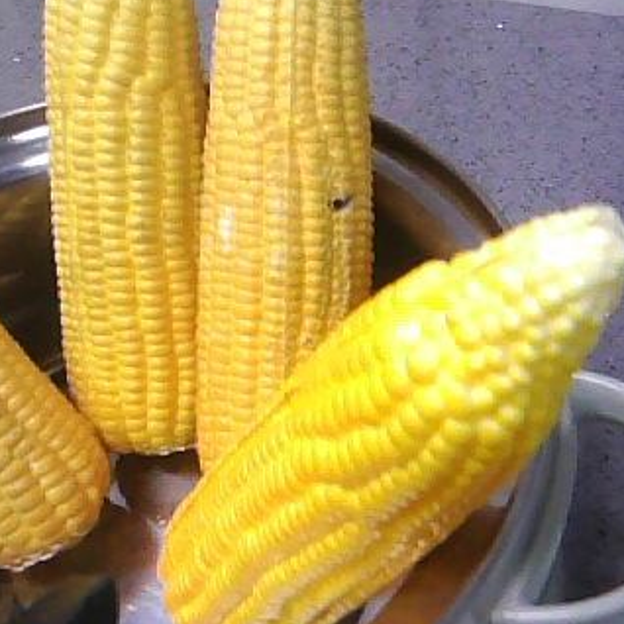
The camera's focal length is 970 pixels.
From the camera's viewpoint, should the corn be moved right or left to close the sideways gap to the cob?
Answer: left
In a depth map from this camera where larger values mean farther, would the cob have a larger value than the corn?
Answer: yes
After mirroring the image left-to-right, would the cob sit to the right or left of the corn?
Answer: right
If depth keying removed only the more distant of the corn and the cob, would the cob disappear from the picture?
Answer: yes
